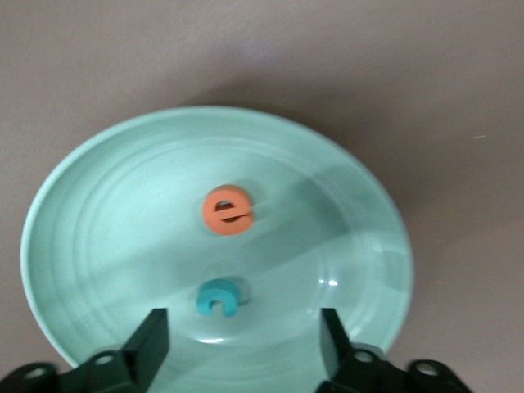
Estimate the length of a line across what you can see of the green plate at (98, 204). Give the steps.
Actual size ~ 18.6 cm
Edge pixels: (20, 250), (410, 250)
Size in the image = 410 - 20 = 390 px
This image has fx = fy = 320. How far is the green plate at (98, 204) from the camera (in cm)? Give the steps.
Distance = focal length * actual size / size in the image = 320 * 18.6 / 390 = 15.3 cm
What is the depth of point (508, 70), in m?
0.147
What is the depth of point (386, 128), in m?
0.157
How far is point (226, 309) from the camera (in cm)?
18.3
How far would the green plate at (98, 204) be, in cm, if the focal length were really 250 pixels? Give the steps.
Distance = focal length * actual size / size in the image = 250 * 18.6 / 390 = 11.9 cm
